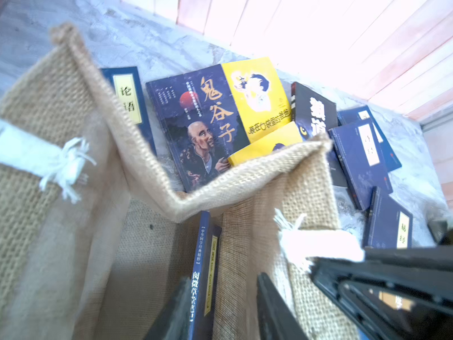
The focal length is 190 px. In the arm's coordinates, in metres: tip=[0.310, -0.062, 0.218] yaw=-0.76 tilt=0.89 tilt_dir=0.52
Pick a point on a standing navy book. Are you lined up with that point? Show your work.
Standing navy book: at (203, 265)
Spot straight below the gripper: (177, 264)
Offset right in the image: about 0.007 m
Offset up in the image: about 0.004 m
Image right, in the arm's axes = (cos(yaw), sin(yaw)) = (cos(-0.76), sin(-0.76)) = (0.725, -0.689)
Image up, in the arm's axes = (-sin(yaw), cos(yaw)) = (0.689, 0.725)
Move = offset right * image right + offset up * image up = 0.007 * (0.725, -0.689) + 0.004 * (0.689, 0.725) = (0.008, -0.002) m
Goal = tip + move = (0.310, -0.062) + (0.008, -0.002) = (0.318, -0.064) m
Length of the move = sqrt(0.008^2 + (-0.002)^2) = 0.008 m
Lined up (within 0.02 m)? 0.008 < 0.02, so yes
